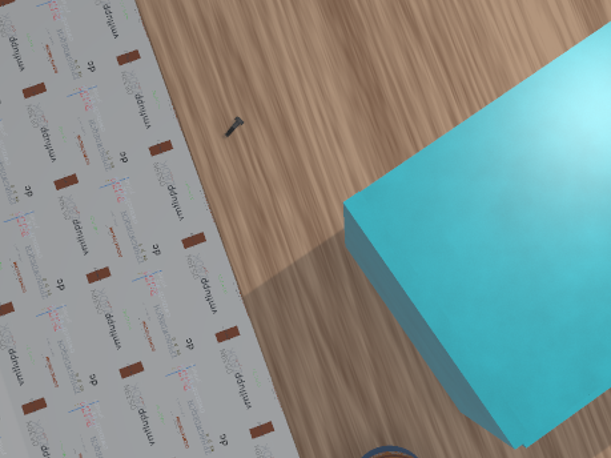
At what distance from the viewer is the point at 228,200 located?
0.814 meters

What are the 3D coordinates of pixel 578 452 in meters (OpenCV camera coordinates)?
(0.261, 0.214, 0.764)

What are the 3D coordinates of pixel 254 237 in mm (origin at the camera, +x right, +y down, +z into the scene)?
(-49, 9, 807)

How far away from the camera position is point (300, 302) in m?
0.797

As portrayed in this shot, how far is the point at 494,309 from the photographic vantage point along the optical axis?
527mm

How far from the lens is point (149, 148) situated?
1.802 metres

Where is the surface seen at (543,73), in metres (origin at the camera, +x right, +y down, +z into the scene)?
(0.160, -0.104, 0.545)

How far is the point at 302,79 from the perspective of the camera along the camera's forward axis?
82.5cm

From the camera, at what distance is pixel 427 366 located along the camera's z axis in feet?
2.566

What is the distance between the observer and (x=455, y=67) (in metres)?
0.819

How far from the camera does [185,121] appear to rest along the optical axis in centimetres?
82.6

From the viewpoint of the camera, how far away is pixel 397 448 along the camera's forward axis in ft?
2.494

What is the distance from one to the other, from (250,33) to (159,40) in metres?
0.091
